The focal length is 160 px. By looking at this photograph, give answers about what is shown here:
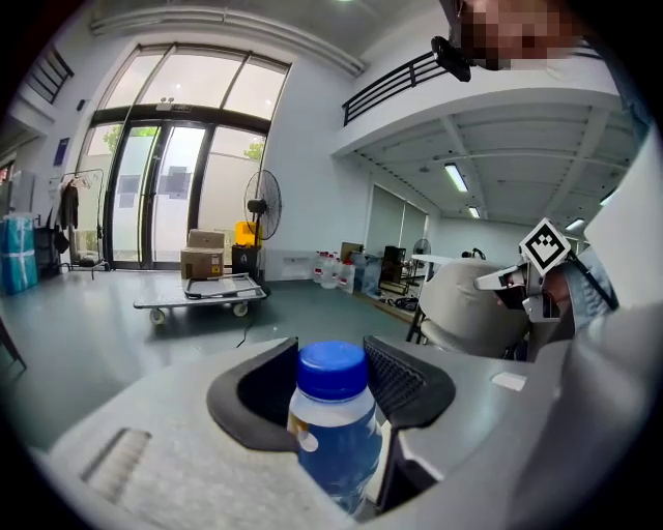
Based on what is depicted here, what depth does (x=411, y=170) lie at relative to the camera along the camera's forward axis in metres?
3.160

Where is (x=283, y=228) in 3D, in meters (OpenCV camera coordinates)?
(-0.780, -0.564, 2.474)

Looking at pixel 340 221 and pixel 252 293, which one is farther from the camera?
pixel 340 221

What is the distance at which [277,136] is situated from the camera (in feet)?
6.949

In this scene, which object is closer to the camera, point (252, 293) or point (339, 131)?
point (252, 293)

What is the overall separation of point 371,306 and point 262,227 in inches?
75.97

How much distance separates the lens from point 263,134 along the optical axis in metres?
2.180

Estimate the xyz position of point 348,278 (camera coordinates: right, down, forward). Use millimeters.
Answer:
(286, 268, 2519)

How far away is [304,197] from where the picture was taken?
8.498ft

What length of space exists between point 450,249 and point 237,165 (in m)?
7.516

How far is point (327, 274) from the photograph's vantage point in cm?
239.4

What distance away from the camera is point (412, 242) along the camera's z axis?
17.305ft

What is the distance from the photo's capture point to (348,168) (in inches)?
118.03

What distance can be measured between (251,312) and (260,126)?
118.33 inches

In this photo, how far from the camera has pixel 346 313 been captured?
1.673m

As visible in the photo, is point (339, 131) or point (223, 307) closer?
point (223, 307)

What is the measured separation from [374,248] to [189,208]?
158.08 inches

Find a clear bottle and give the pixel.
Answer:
(337, 425)
